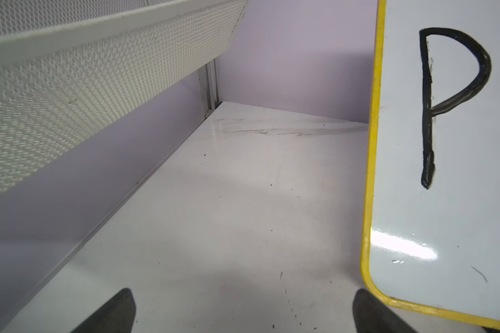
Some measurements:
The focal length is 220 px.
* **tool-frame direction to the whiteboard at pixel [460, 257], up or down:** down
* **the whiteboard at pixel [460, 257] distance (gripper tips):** 0.172 m
